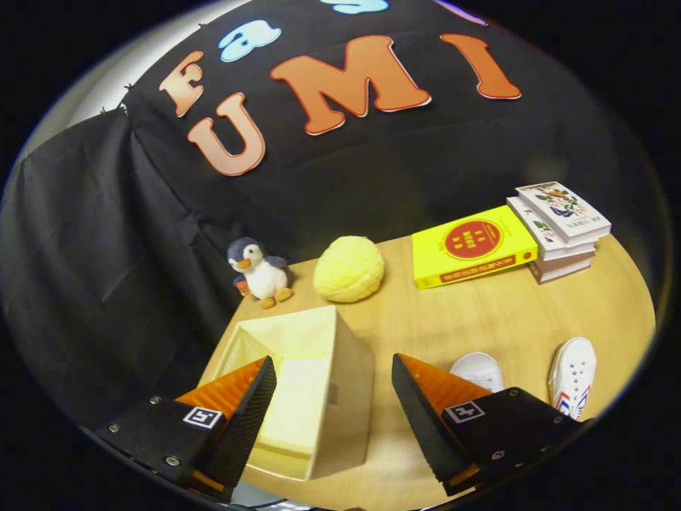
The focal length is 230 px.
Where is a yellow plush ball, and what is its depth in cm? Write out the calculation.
Pixel: (349, 270)
Edges: (316, 268), (384, 268)
Span in the image = 384 - 316 = 68 px
Actual span: about 14.5 cm
Distance = focal length * actual span / span in the image = 230 * 14.5 / 68 = 49.0 cm
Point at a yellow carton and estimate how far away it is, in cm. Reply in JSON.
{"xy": [482, 243], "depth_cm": 40.4}
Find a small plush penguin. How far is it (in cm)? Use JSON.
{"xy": [261, 267], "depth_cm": 61.7}
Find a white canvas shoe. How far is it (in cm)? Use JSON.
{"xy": [475, 367], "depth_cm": 25.8}
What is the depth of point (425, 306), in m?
0.42
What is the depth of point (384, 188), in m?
0.64
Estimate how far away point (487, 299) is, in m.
0.36
